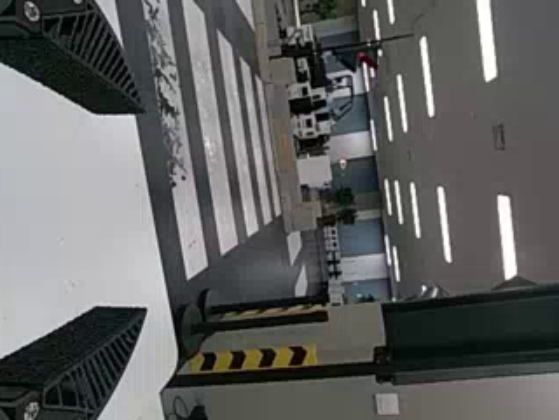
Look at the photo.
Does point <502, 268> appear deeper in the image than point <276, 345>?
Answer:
Yes
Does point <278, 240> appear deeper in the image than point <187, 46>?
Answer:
Yes
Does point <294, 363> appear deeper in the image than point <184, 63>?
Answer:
No
